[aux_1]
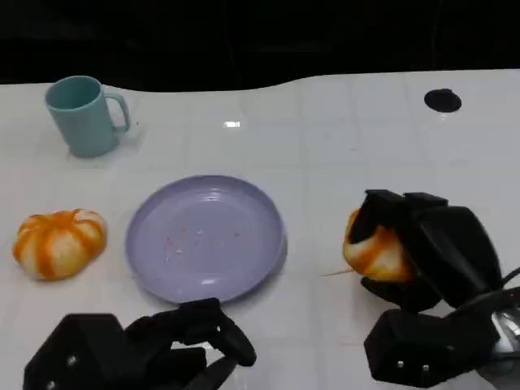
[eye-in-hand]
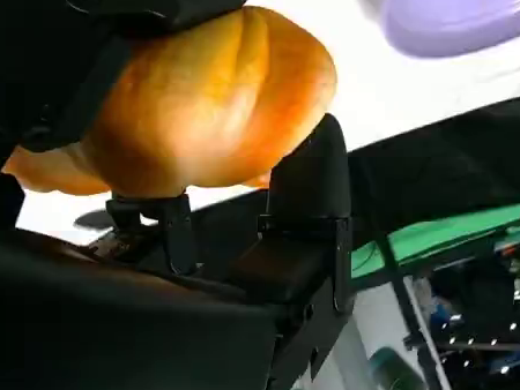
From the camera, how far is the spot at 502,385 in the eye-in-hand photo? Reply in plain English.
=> Estimated at 198.7 in.
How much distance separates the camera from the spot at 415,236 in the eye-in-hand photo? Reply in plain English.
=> That's 34.0 in.
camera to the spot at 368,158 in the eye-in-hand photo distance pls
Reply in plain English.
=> Depth: 32.7 in.
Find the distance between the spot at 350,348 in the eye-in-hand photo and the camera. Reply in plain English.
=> The spot at 350,348 in the eye-in-hand photo sits about 71.7 in away.
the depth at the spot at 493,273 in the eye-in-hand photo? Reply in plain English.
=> It's 113.6 in away.
